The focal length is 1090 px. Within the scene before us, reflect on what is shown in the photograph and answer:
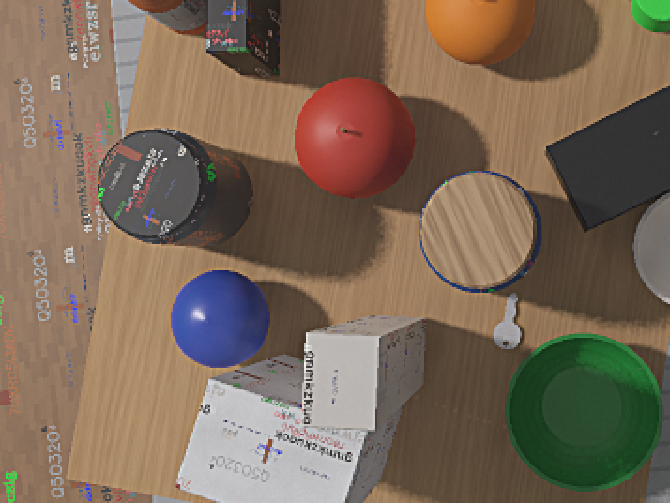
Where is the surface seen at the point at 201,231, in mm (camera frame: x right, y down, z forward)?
(-85, -13, 712)

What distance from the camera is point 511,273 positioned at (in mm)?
643

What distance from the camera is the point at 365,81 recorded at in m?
0.720

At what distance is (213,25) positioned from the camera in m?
0.704

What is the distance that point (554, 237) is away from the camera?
749 millimetres

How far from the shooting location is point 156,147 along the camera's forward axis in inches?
26.89

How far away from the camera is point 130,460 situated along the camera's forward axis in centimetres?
80.2

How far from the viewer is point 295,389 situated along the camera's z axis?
0.654 metres

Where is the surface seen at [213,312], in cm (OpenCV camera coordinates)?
(-7.9, 4.0, 72.4)

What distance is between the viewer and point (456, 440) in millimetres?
759

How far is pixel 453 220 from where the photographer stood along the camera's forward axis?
2.132 feet

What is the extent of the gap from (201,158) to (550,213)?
0.797 feet

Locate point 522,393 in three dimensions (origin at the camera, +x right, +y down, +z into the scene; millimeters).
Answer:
(127, 96, 734)
